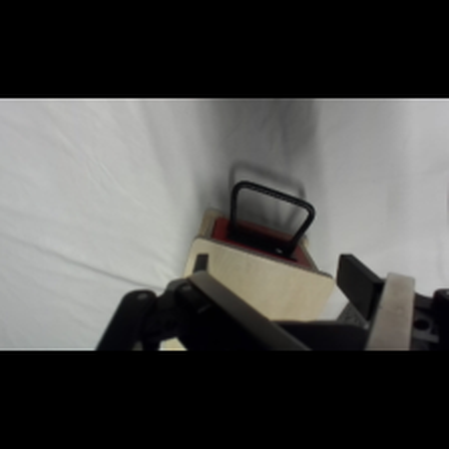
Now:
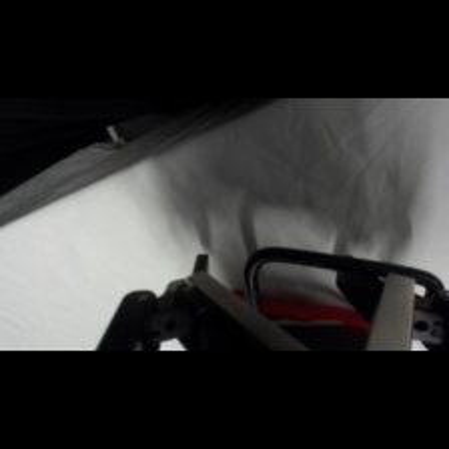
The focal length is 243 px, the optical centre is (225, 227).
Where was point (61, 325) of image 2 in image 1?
[107, 152]
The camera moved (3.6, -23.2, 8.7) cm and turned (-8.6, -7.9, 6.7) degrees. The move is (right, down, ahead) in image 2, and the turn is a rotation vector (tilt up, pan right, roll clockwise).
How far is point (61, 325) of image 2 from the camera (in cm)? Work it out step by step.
Same point in image 1: (107, 152)
Lens distortion: small
Without the rotation = (107, 152) rotated by (8.6, 7.9, -6.7) degrees = (131, 128)
Disparity in y = 128 − 325 = -197 px
Pixels from centre = 128 − 227 = -99 px
Depth = (focal length × move down − pixels from centre × move ahead) ÷ disparity = (243 × (-23.2) − (-99) × 8.7) ÷ (-197) = (-5637.6 − (-861.3)) ÷ (-197) = -4776.3 ÷ (-197) = 24.2 cm
